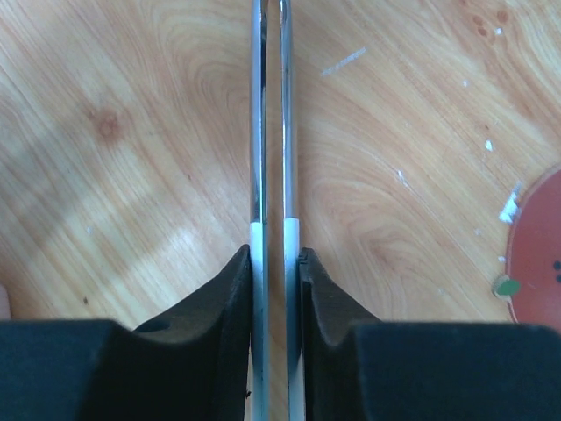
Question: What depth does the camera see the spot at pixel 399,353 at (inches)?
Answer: 1.3 in

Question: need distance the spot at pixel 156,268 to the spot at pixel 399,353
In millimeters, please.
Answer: 138 mm

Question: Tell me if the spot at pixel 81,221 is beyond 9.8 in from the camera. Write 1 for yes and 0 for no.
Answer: 0

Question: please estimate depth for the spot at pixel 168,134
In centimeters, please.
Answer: 16.1 cm

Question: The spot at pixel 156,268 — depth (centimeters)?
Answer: 15.6 cm

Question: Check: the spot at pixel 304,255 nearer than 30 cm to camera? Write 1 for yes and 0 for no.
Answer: 1

